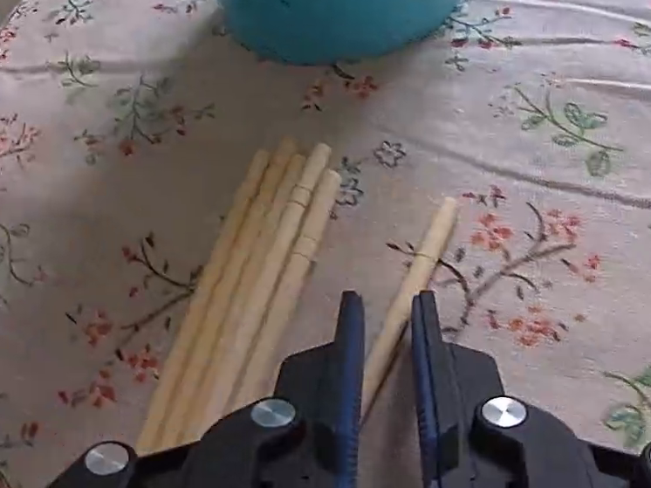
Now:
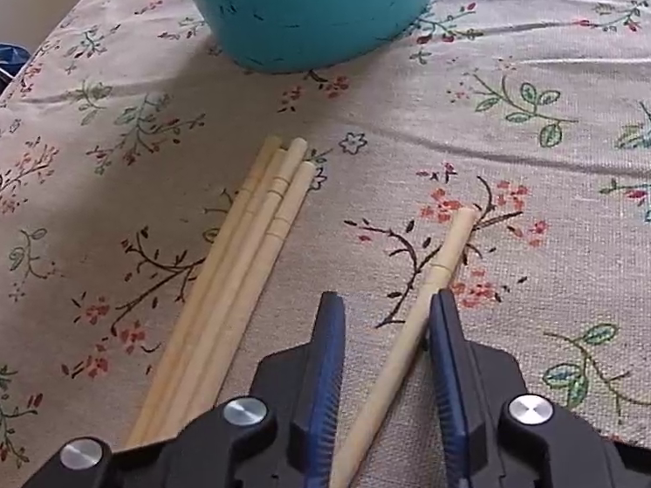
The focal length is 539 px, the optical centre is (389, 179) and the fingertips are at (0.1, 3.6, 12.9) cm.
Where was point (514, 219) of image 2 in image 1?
[567, 252]
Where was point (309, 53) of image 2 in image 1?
[337, 47]
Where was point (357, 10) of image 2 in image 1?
[395, 5]
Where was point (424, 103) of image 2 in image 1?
[466, 115]
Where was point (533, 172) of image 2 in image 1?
[585, 202]
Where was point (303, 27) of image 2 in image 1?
[335, 19]
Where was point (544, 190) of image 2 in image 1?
[596, 223]
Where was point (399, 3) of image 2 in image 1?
[435, 0]
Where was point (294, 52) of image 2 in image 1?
[321, 45]
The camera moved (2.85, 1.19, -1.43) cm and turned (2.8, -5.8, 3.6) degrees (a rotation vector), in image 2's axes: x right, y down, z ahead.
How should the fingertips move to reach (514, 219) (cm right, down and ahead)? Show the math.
Same point in image 1: (567, 252)
Lens distortion: small
Without the rotation = (567, 252) rotated by (-2.8, 5.8, -3.6) degrees = (637, 269)
Disparity in x = 637 − 514 = 123 px
Pixels from centre = 637 − 389 = 248 px
Depth = (focal length × move right − pixels from centre × move ahead) / disparity = (539 × 2.85 − 248 × (-1.43)) / 123 = (1536.15 − (-354.64)) / 123 = 1890.79 / 123 = 15.4 cm
Right of the camera = (x − centre x) × depth / focal length = (514 − 389) × 15.4 / 539 = 3.6 cm
Down from the camera = (y − centre y) × depth / focal length = (219 − 179) × 15.4 / 539 = 1.1 cm
From the fingertips = (right, down, depth) − fingertips = (3.6, 1.1, 15.4) − (0.1, 3.6, 12.9) = (3.5, -2.5, 2.5) cm
Would closing now pinch that exact spot? no
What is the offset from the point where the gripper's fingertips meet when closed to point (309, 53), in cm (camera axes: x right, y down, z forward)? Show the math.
Same point in image 1: (337, 47)
Lens distortion: small
Without the rotation = (337, 47) rotated by (-2.8, 5.8, -3.6) degrees = (385, 77)
Disparity in x = 385 − 309 = 76 px
Pixels from centre = 385 − 389 = -4 px
Depth = (focal length × move right − pixels from centre × move ahead) / disparity = (539 × 2.85 − (-4) × (-1.43)) / 76 = (1536.15 − 5.72) / 76 = 1530.43 / 76 = 20.1 cm
Right of the camera ≈ -3.1 cm
Down from the camera ≈ -4.8 cm
From the fingertips = (right, down, depth) − fingertips = (-3.1, -4.8, 20.1) − (0.1, 3.6, 12.9) = (-3.2, -8.4, 7.2) cm
Would closing now pinch that exact spot? no
